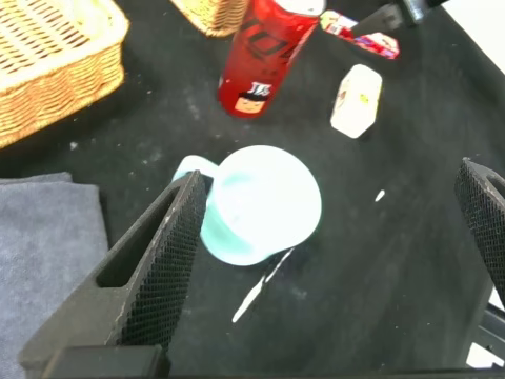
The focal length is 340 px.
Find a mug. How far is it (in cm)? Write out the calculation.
Pixel: (259, 205)
Endpoints: (233, 153), (278, 251)
Size in the image = √((278 - 233)² + (251 - 153)²) = 108 px
Real size ≈ 7.7 cm
Depth = focal length × real size / size in the image = 340 × 7.7 / 108 = 24.2 cm
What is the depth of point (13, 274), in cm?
22.0
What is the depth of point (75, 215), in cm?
24.8
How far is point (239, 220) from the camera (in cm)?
22.8
